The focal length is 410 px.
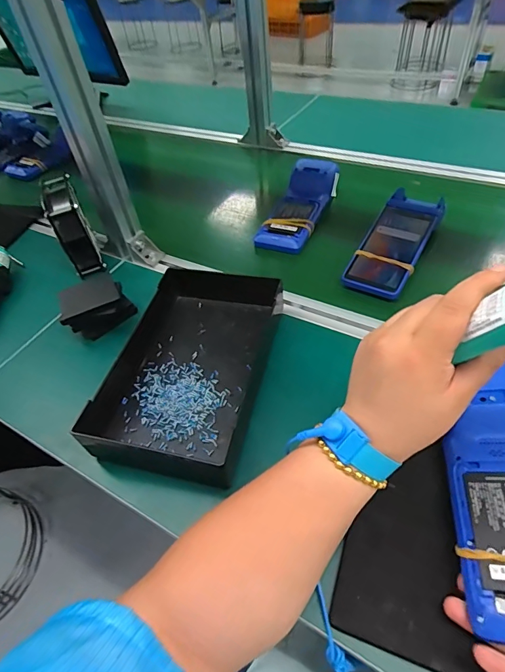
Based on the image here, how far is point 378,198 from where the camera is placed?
766mm

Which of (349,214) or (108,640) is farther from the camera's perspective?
(349,214)

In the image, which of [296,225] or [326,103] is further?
[326,103]

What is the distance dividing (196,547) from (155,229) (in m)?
1.45

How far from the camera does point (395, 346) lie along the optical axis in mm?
273

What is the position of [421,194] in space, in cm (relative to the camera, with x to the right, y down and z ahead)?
(32.1, -27.0, 77.4)

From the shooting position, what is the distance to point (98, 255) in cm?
64.5

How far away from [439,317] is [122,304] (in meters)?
0.41

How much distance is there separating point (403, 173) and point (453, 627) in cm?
69.9

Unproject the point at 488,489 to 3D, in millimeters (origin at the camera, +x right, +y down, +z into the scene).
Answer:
(194, 126, 335)

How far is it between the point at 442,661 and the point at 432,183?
2.392ft

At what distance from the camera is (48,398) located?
639mm

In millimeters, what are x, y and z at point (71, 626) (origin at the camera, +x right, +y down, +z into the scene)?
(-115, 185, 259)

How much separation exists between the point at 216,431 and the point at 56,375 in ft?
1.10

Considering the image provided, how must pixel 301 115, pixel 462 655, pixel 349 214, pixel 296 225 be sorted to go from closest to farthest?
pixel 462 655, pixel 296 225, pixel 349 214, pixel 301 115

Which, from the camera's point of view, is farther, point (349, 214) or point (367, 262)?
point (349, 214)

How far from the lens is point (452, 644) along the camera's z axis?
0.972 ft

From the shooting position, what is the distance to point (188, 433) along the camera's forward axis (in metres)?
0.44

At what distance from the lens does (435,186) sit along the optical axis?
2.515ft

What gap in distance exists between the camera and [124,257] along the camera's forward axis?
2.204ft

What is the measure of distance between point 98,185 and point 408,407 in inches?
20.55

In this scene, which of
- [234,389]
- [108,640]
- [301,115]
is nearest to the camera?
[108,640]

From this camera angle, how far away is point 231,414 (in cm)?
44.8
